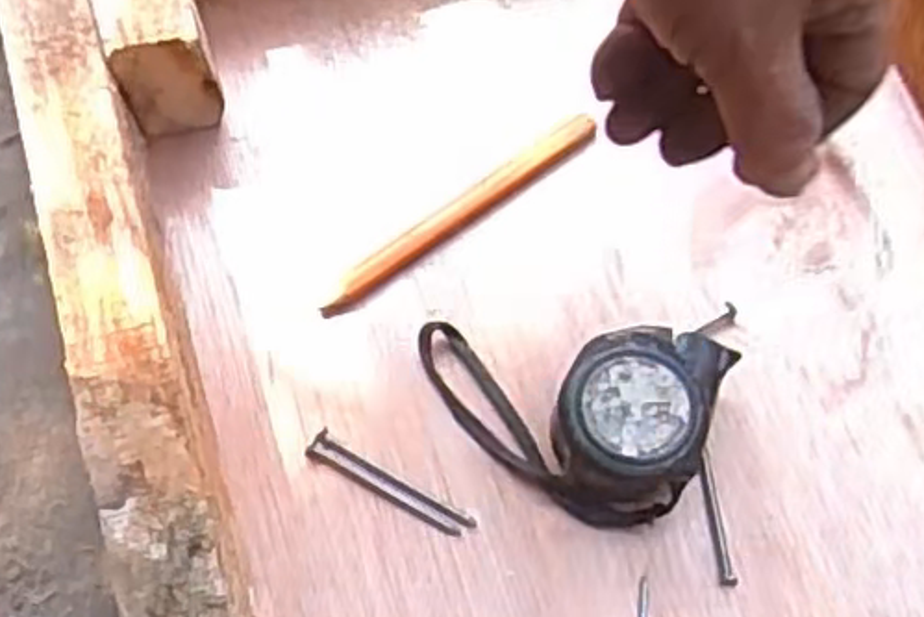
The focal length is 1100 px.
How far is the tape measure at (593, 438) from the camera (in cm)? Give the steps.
Edges: (418, 349), (740, 355)
Actual size ≈ 12.5 cm
Apparent size = √((740 − 418)² + (355 − 349)²) = 322 px
Depth = focal length × actual size ÷ apparent size = 1100 × 12.5 ÷ 322 = 42.7 cm
